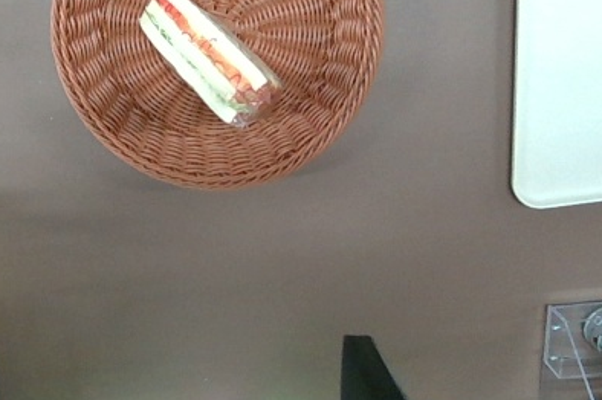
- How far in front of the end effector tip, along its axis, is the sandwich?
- 34.0 cm
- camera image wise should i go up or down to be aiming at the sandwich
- up
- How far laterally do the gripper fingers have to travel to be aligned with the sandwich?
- right by 0.8 cm
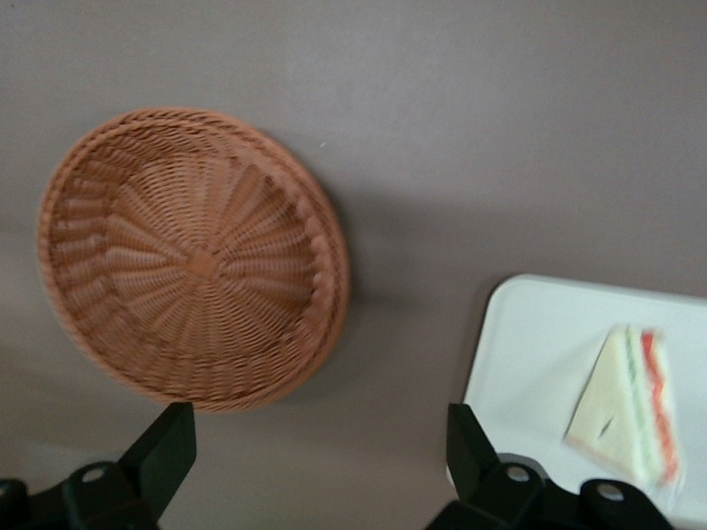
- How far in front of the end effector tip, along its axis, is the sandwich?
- 23.8 cm
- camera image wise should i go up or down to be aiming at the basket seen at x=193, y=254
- up
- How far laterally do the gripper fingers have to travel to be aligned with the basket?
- left by 15.0 cm
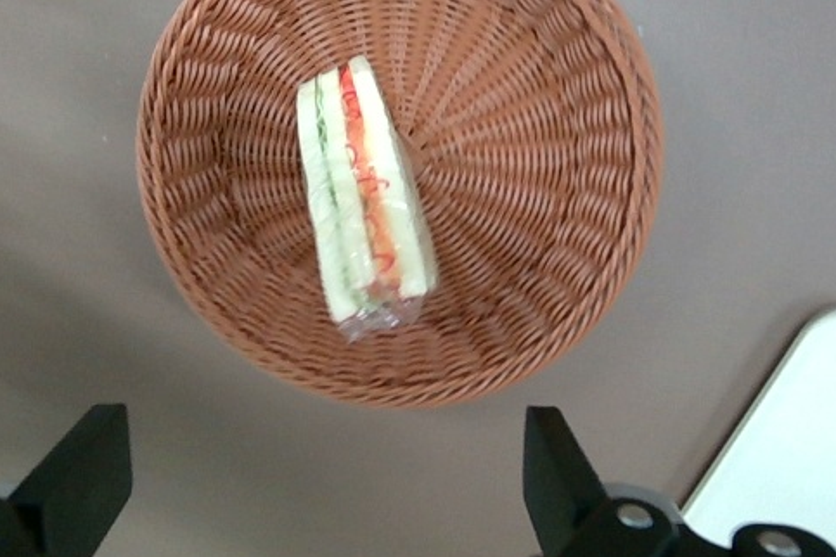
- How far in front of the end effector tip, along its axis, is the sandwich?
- 17.7 cm
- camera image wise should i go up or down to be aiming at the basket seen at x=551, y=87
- up
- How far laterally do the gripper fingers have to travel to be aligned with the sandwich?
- right by 0.5 cm
